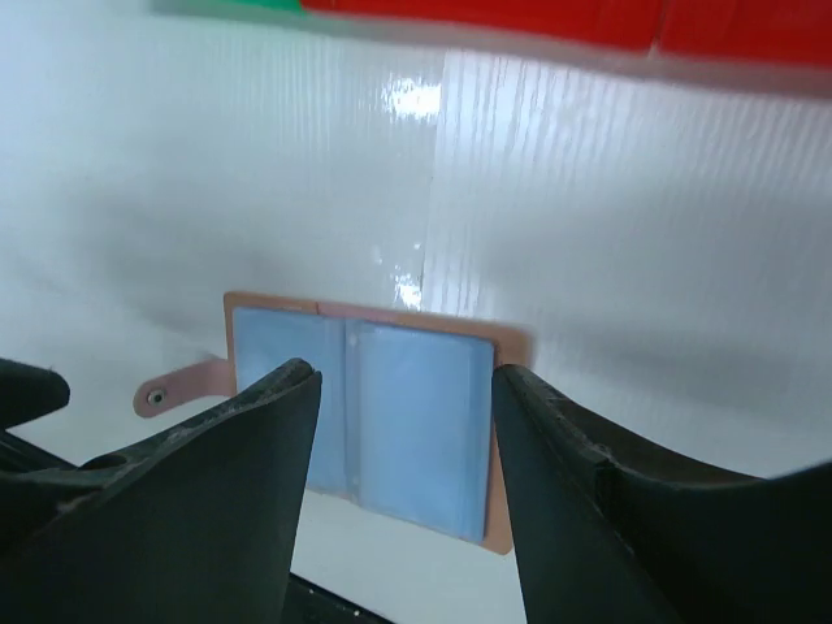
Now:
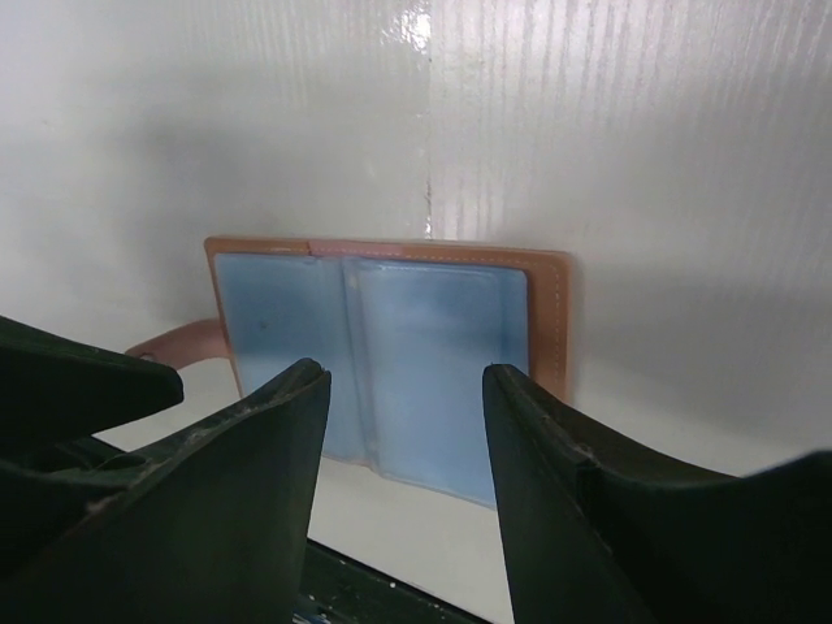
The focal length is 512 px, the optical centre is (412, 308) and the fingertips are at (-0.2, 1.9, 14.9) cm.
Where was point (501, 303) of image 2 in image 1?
[473, 366]
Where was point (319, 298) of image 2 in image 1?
[322, 351]
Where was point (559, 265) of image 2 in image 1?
[519, 338]
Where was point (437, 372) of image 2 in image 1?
[418, 418]
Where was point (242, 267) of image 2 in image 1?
[256, 319]
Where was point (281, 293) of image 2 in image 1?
[289, 344]
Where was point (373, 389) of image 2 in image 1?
[361, 430]
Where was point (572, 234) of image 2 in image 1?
[530, 315]
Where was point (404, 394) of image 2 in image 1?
[390, 436]
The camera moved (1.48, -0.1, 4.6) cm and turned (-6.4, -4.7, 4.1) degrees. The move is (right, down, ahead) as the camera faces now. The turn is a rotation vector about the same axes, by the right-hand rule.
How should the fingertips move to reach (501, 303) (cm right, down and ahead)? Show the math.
In image 1: (473, 366)
Lens distortion: small
Corrected for the turn = (473, 366) rotated by (6.4, 4.7, -4.1) degrees = (518, 303)
Shift in x = 518 - 501 = 17 px
Pixels from centre = 518 - 412 = 106 px
Depth = (focal length × move right - pixels from centre × move ahead) / shift = (512 × 1.48 - 106 × 4.6) / 17 = (757.76 - 487.6) / 17 = 270.16 / 17 = 15.9 cm
Right of the camera = (x - centre x) × depth / focal length = (501 - 412) × 15.9 / 512 = 2.8 cm
Down from the camera = (y - centre y) × depth / focal length = (303 - 308) × 15.9 / 512 = -0.2 cm
Offset = (right, down, depth) - fingertips = (2.8, -0.2, 15.9) - (-0.2, 1.9, 14.9) = (3.0, -2.1, 1.0) cm
Between the fingers? no
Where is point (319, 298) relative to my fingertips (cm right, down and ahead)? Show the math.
In image 1: (322, 351)
Lens distortion: small
Corrected for the turn = (322, 351) rotated by (6.4, 4.7, -4.1) degrees = (366, 298)
Shift in x = 366 - 319 = 47 px
Pixels from centre = 366 - 412 = -46 px
Depth = (focal length × move right - pixels from centre × move ahead) / shift = (512 × 1.48 - (-46) × 4.6) / 47 = (757.76 - (-211.6)) / 47 = 969.36 / 47 = 20.6 cm
Right of the camera = (x - centre x) × depth / focal length = (319 - 412) × 20.6 / 512 = -3.7 cm
Down from the camera = (y - centre y) × depth / focal length = (298 - 308) × 20.6 / 512 = -0.4 cm
Offset = (right, down, depth) - fingertips = (-3.7, -0.4, 20.6) - (-0.2, 1.9, 14.9) = (-3.5, -2.3, 5.7) cm
Between the fingers? no
